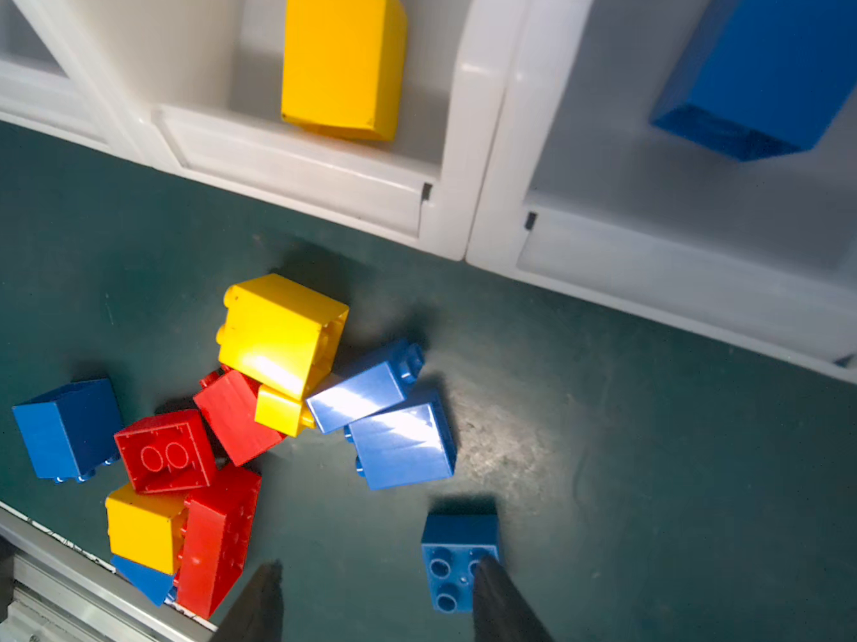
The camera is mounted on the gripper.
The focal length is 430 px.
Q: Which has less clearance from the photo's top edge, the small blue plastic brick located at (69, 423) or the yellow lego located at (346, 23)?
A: The yellow lego
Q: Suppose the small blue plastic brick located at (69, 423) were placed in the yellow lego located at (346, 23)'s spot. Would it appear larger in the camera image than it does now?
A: Yes
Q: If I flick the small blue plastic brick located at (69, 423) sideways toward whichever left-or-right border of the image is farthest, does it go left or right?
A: Right
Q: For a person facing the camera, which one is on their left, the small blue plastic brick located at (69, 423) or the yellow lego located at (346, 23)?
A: The yellow lego
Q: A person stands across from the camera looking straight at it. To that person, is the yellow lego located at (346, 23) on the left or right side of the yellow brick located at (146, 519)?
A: Left
